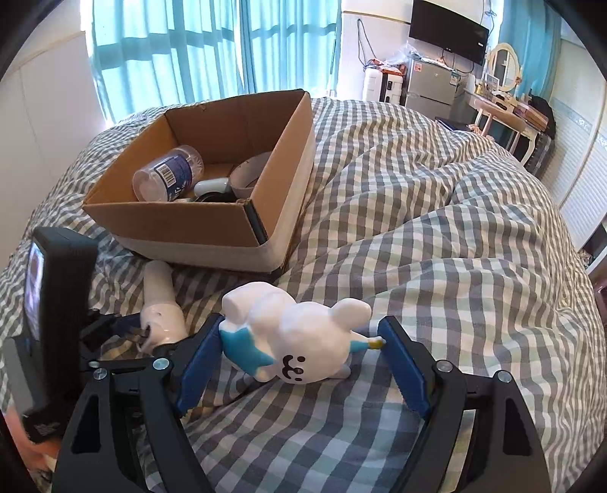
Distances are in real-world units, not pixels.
The spot at 337,425 and the spot at 307,423 are 0.7 in apart.
Comparing how far the spot at 309,94 and the spot at 375,63 are from the camera, the nearer is the spot at 309,94.
The spot at 375,63 lies at a distance from the spot at 160,275 of about 81.4 in.
